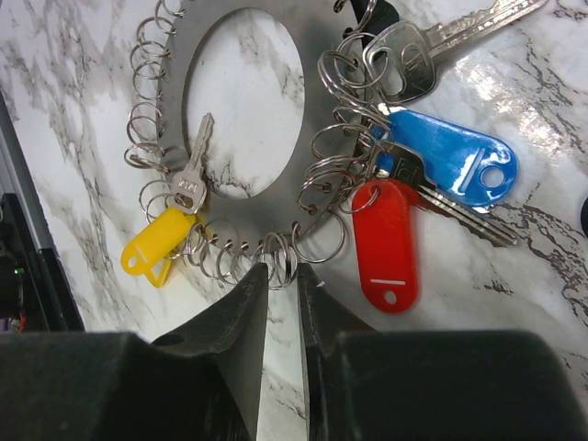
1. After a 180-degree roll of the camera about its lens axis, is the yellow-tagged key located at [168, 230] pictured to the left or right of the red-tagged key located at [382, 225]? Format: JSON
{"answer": "right"}
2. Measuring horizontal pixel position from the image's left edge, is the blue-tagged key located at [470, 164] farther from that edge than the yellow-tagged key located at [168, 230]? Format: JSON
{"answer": "yes"}
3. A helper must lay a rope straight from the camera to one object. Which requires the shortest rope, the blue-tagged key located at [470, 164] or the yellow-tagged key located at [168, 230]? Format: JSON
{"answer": "the blue-tagged key"}
